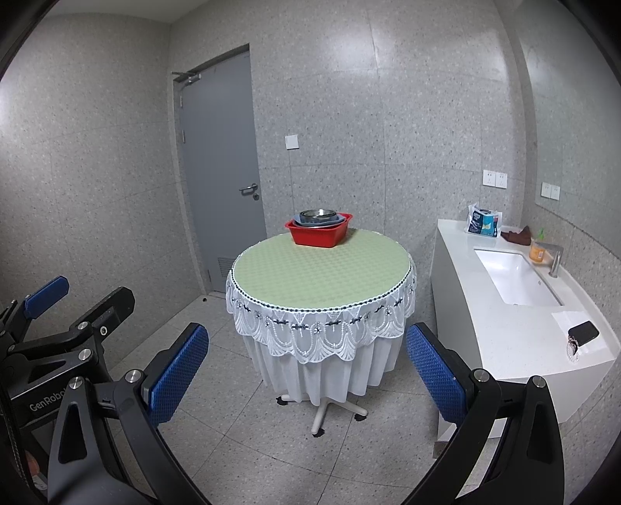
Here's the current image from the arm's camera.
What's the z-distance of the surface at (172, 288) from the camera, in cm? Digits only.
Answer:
207.1
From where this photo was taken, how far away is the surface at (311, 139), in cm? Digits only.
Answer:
149.9
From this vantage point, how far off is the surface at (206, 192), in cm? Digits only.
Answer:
195.4
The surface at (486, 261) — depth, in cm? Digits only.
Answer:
110.4
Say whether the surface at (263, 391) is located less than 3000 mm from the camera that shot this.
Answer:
yes
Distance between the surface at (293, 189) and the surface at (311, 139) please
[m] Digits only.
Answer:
0.340
